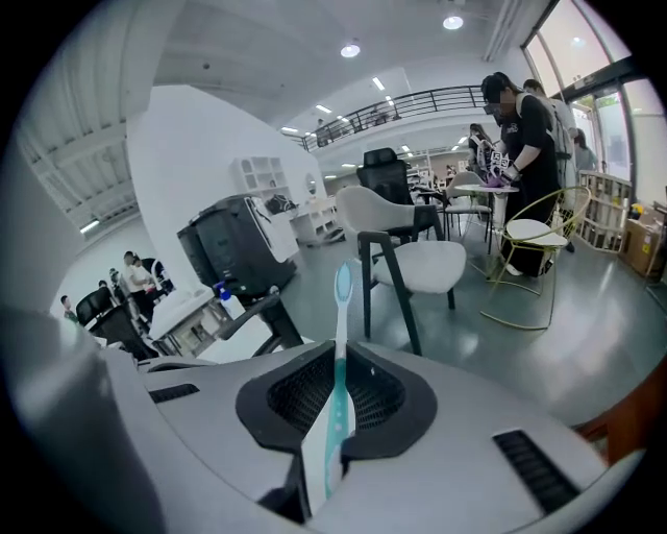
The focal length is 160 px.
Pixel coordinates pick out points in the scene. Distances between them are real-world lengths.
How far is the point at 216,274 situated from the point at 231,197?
2.671 ft

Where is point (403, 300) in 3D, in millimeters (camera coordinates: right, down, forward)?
(209, 113, 502)

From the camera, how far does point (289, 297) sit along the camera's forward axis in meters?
1.444

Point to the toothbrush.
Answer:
[338, 365]

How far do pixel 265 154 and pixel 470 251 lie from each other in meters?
3.622

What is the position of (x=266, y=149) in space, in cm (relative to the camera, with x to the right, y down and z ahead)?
(-148.2, -231.4, 250.5)

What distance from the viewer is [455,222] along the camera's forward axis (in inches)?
78.91

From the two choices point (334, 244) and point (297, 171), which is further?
point (297, 171)

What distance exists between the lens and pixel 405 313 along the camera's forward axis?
1.697 ft

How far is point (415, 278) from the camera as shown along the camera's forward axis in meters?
0.504

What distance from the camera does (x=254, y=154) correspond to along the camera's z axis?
2.307 meters

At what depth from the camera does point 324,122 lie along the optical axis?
14.611 ft

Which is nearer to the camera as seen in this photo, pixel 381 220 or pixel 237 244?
pixel 381 220

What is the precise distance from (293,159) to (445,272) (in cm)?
392.8

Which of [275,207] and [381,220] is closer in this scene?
[381,220]

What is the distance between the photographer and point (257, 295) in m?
1.377

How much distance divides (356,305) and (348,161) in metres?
5.626

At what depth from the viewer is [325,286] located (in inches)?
58.18
